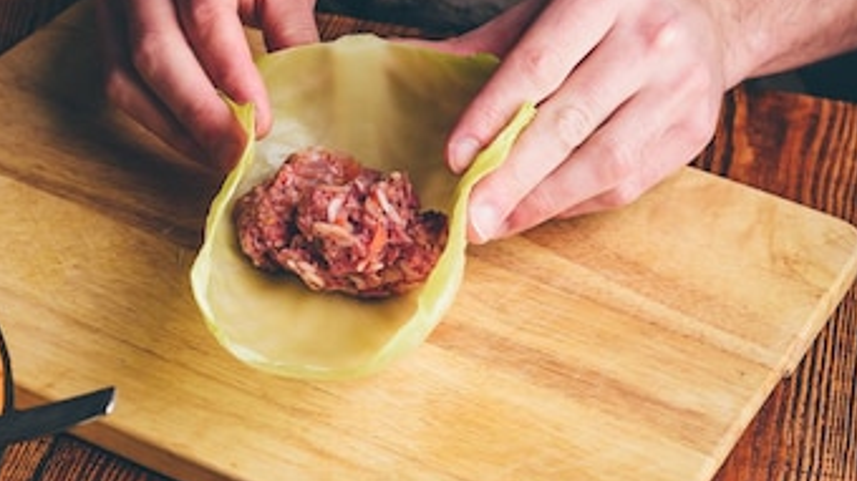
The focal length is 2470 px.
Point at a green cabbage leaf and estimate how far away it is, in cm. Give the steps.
Position in the image: (384, 139)
Endpoints: (270, 371), (414, 46)
Size in pixels = sqrt((414 - 270)^2 + (371 - 46)^2) = 355 px
Real size: about 15.2 cm
Distance = focal length * real size / size in pixels = 2470 * 15.2 / 355 = 105.8 cm
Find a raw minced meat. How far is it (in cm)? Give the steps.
Position in the image: (341, 225)
Endpoints: (238, 205), (442, 248)
Size in pixels = sqrt((442 - 238)^2 + (248 - 205)^2) = 208 px
Real size: about 8.5 cm
Distance = focal length * real size / size in pixels = 2470 * 8.5 / 208 = 100.9 cm
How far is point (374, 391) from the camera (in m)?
0.962
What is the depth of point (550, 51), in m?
1.004
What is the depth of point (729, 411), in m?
0.949
